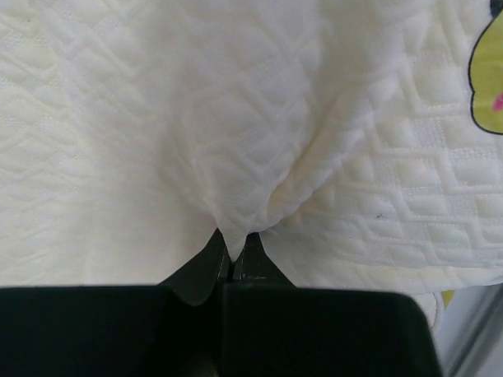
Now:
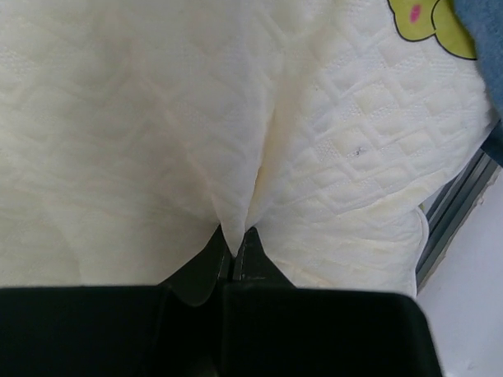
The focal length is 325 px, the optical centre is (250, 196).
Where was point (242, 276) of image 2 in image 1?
on the gripper
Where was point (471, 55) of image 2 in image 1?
out of view
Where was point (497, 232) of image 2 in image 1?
out of view
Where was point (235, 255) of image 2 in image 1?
on the gripper
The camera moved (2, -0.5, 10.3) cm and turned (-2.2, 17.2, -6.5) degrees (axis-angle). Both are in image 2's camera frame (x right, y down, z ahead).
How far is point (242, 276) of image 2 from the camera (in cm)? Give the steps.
Match in image 1: it moves with the camera, so can't triangulate
Depth ≈ 8.7 cm
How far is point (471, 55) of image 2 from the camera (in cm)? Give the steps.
Match in image 1: out of view, so can't triangulate
Depth ≈ 15.8 cm
